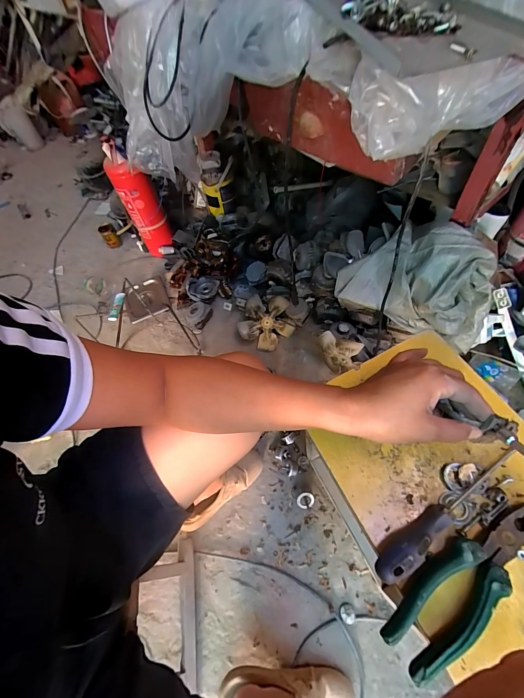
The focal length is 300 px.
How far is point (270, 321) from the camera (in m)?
0.945
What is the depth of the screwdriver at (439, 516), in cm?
31.8
